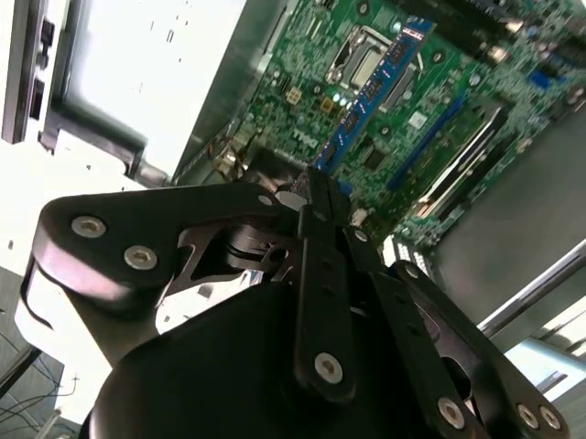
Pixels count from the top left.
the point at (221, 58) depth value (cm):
19.6
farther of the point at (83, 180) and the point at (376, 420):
point at (83, 180)
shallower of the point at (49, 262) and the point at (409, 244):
point at (49, 262)
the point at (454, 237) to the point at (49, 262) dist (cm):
37.4
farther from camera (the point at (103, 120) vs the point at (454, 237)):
point at (454, 237)
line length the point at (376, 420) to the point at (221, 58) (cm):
18.6
